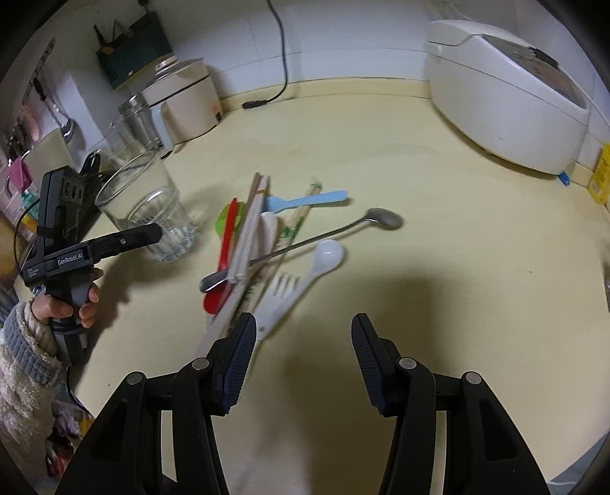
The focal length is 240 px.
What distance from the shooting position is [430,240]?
188 mm

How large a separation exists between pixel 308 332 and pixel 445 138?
13.85 inches

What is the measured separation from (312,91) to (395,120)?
24.8 centimetres

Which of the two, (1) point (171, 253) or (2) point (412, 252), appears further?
(1) point (171, 253)

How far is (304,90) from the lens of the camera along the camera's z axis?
1.513 feet

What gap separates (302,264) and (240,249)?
0.05 metres

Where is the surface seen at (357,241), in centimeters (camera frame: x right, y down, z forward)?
(5.0, -1.8, 20.5)

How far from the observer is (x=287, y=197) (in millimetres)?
259

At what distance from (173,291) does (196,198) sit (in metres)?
0.15

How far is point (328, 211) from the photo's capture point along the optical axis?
233 millimetres

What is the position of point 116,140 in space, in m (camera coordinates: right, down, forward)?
(-0.452, -0.297, 0.386)

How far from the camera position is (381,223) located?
0.21 metres

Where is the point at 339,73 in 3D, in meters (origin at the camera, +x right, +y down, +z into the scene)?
(0.089, -0.437, 0.414)

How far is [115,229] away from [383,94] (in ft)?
2.07

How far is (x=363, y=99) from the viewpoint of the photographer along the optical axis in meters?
0.41

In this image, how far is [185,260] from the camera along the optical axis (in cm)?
23.7

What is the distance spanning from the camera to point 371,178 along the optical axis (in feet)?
0.82

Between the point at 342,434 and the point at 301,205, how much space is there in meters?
0.21

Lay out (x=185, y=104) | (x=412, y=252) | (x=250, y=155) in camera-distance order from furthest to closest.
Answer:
(x=185, y=104) → (x=250, y=155) → (x=412, y=252)

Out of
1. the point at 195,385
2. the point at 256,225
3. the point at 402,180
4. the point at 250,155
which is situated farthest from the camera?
the point at 250,155

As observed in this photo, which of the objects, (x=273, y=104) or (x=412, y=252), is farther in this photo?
(x=273, y=104)

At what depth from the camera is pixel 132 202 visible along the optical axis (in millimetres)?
175

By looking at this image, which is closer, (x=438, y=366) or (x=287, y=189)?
(x=438, y=366)
